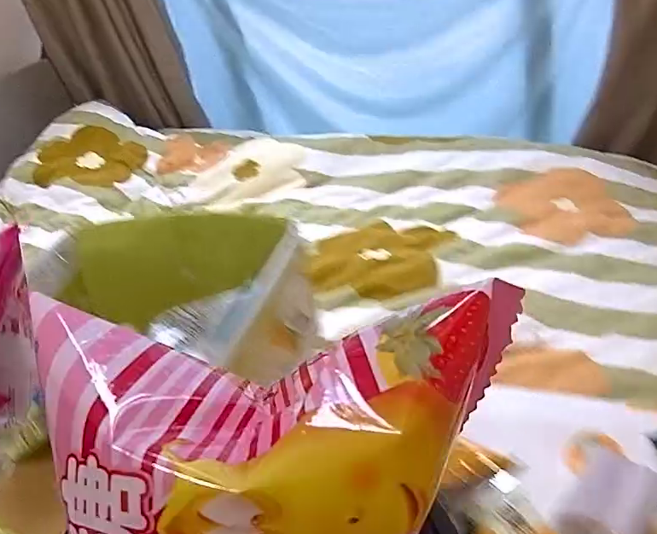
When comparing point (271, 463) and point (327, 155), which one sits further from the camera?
point (327, 155)

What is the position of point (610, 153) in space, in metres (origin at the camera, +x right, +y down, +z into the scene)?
(0.677, -0.301, 1.112)

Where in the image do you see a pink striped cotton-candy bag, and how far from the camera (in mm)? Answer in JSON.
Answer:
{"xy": [258, 502], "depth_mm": 72}

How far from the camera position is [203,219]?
16.89 inches

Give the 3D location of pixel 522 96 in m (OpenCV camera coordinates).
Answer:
(0.520, -0.469, 1.284)

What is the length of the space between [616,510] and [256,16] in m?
1.47

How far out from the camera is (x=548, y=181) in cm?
95.2

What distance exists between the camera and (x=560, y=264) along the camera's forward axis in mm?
766

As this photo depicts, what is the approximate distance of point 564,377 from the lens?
0.59m

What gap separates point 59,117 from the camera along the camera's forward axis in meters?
1.26

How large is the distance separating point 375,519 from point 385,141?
111.3 centimetres

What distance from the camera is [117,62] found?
138.8cm

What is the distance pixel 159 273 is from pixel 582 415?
0.37m

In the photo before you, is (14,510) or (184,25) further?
(184,25)

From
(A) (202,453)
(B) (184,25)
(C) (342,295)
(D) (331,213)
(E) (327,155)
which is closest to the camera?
(A) (202,453)

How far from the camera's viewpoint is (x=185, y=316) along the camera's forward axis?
0.36 metres

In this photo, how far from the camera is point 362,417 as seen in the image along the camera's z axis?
7.9 centimetres

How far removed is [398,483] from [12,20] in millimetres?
1771
